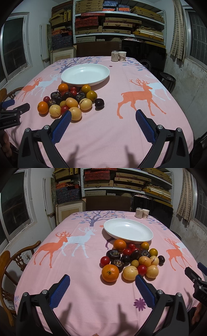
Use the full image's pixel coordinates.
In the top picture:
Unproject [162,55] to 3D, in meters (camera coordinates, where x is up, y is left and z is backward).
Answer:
(0.678, -1.221, -1.229)

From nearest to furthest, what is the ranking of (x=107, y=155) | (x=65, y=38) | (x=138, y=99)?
(x=107, y=155)
(x=138, y=99)
(x=65, y=38)

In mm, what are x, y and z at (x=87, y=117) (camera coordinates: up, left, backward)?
(-87, 50, -222)

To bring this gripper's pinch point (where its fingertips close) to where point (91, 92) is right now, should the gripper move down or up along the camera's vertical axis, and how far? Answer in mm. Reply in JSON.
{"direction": "up", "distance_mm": 22}

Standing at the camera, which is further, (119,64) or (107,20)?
(107,20)

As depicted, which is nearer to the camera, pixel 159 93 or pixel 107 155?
pixel 107 155

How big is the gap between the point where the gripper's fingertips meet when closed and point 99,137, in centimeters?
9.6

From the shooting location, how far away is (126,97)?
0.293m

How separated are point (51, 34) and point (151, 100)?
2142 mm

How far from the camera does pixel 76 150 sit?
13.4 centimetres

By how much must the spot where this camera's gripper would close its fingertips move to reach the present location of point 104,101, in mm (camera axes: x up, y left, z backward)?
(-11, 1, -149)

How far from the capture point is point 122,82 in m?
0.379

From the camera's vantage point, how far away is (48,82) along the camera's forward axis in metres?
0.376

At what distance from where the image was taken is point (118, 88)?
34.1 cm

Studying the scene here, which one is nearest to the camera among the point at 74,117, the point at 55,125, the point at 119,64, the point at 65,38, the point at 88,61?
the point at 55,125

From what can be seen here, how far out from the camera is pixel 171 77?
1124 mm

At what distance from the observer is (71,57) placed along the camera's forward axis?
55.56 inches

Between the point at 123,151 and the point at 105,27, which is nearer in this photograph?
the point at 123,151

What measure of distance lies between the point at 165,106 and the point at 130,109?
15.1cm

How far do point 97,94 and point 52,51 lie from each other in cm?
175.1

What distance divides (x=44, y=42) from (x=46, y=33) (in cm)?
22.3

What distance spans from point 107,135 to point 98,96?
0.156m

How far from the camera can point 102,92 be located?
1.051ft

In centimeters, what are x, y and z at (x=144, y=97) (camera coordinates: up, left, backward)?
(-3.8, -15.9, -28.4)

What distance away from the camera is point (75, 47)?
133.6 cm

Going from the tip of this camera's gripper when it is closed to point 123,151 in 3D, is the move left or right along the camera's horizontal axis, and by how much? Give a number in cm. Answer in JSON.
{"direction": "right", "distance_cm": 4.5}

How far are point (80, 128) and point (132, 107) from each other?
175 mm
